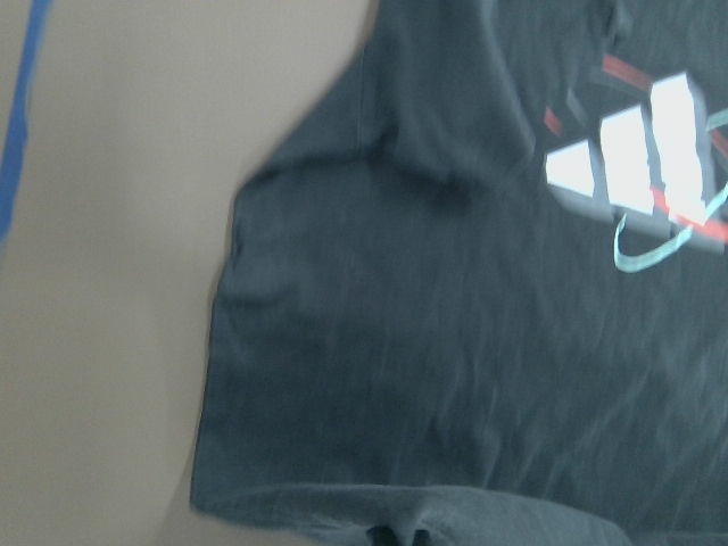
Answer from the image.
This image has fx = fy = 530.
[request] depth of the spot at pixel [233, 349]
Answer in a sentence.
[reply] The spot at pixel [233, 349] is at a depth of 30 centimeters.
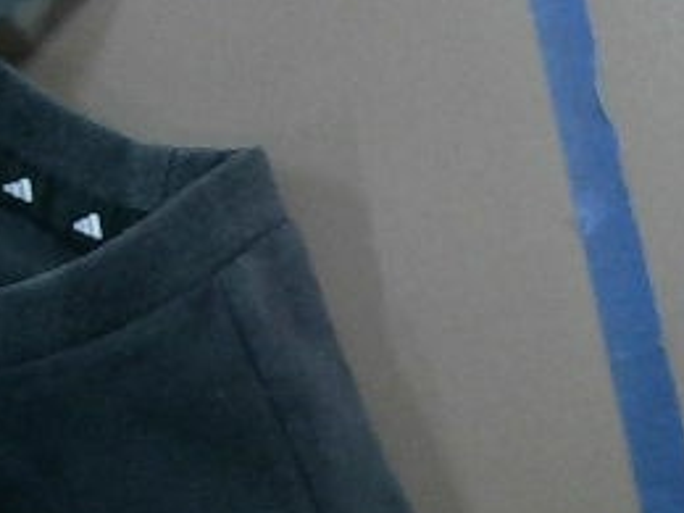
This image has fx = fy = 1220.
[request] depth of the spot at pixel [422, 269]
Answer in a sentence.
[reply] The spot at pixel [422, 269] is at a depth of 22 centimeters.
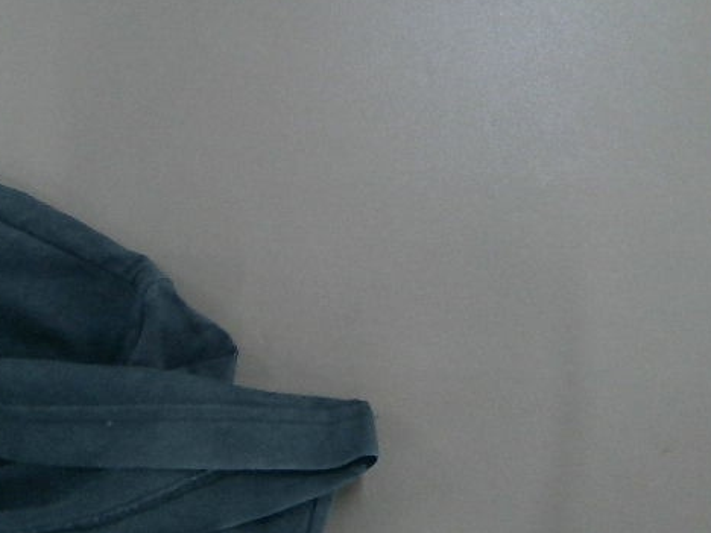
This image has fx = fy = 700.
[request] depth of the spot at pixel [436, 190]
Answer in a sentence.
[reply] The spot at pixel [436, 190] is at a depth of 29 centimeters.
